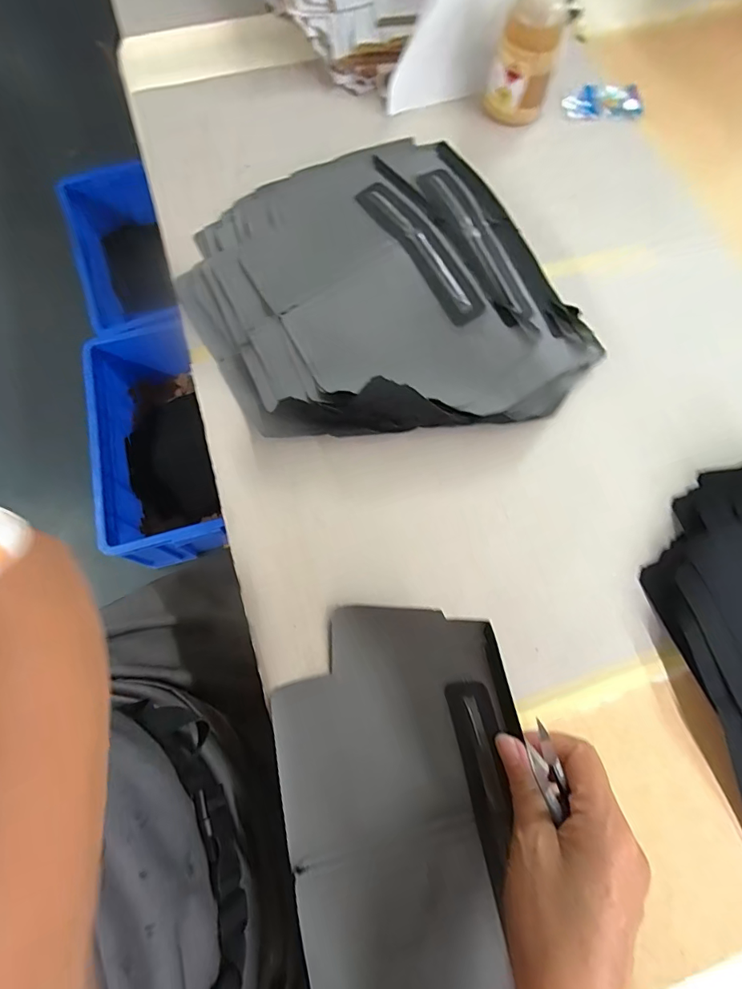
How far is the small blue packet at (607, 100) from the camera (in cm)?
52.8
